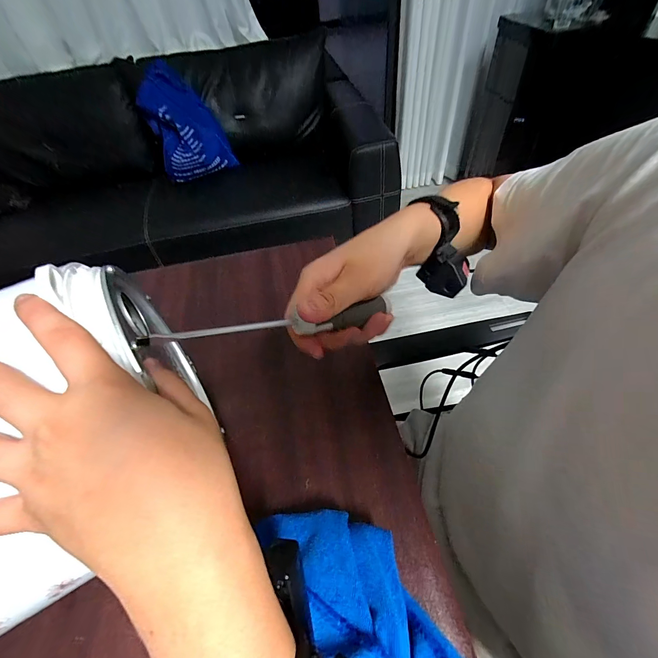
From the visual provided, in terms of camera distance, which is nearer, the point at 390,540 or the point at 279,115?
the point at 390,540

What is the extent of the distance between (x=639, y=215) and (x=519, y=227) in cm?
11.1

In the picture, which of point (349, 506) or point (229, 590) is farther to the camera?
point (349, 506)

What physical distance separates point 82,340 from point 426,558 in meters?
0.29

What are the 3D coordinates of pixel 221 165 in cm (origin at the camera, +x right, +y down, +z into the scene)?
(-48.1, -73.2, 144.9)

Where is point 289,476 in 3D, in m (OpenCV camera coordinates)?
(-0.038, 0.142, 0.312)

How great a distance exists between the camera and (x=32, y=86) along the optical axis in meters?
1.34

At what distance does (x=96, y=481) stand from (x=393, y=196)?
1.41m

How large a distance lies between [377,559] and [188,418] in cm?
17.5

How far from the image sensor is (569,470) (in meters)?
0.21

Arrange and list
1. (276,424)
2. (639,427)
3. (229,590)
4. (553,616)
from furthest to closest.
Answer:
1. (276,424)
2. (553,616)
3. (639,427)
4. (229,590)

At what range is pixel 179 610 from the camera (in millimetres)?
122

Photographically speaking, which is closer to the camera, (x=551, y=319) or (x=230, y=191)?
(x=551, y=319)

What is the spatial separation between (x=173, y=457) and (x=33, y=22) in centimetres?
214.0

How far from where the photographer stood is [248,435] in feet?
1.11

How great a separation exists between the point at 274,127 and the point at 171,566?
1768mm

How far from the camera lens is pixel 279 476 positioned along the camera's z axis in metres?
0.31

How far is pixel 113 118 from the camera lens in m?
1.46

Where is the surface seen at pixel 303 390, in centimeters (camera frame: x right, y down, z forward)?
(-2.9, 7.0, 37.3)

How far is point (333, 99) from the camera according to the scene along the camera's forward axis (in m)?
1.53

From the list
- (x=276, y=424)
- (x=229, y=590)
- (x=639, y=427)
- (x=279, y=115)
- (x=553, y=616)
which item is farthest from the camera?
(x=279, y=115)

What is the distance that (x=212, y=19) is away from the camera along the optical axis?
1.39m

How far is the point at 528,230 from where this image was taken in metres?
0.29
